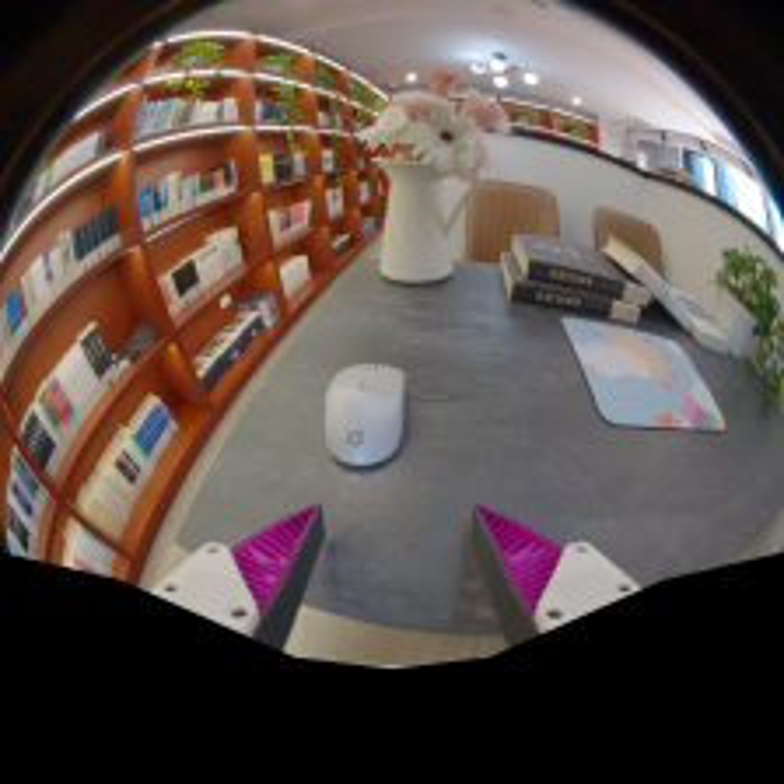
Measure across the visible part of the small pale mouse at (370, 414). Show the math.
Real size ≈ 5.7 cm
Edges: (327, 414), (400, 414)
Size in the image = 400 - 327 = 73 px
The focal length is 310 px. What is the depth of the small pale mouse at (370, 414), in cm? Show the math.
Depth = focal length * real size / size in the image = 310 * 5.7 / 73 = 24.2 cm
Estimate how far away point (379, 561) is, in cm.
17.5
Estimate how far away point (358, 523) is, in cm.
19.7
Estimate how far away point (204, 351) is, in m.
1.433
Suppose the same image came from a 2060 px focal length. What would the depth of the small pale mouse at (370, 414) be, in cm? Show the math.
Depth = focal length * real size / size in the image = 2060 * 5.7 / 73 = 160.8 cm
